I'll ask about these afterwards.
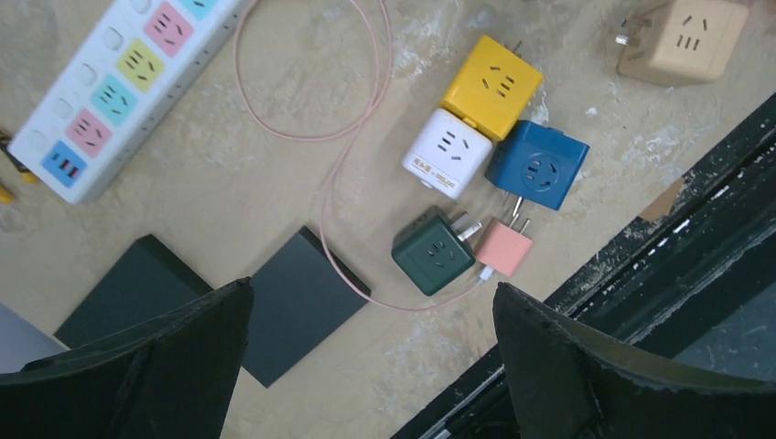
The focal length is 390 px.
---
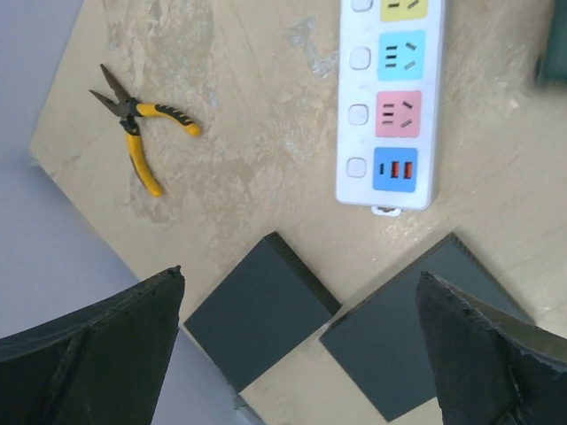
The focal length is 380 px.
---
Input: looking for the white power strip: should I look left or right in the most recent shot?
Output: right
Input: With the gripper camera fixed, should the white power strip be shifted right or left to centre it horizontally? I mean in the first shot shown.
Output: right
